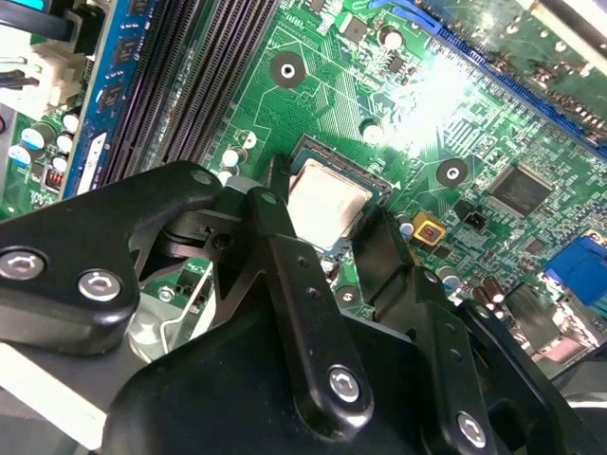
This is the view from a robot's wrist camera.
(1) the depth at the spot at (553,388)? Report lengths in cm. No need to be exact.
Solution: 10
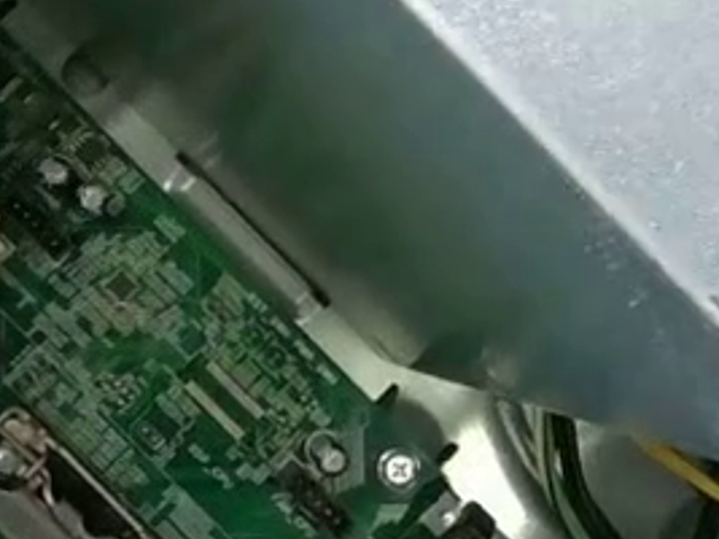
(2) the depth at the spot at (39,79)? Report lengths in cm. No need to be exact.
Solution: 21
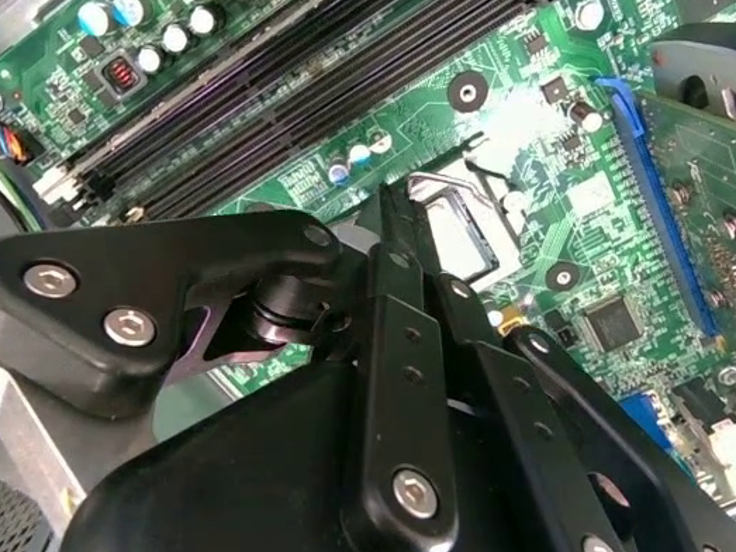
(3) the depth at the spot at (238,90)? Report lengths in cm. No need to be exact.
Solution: 15
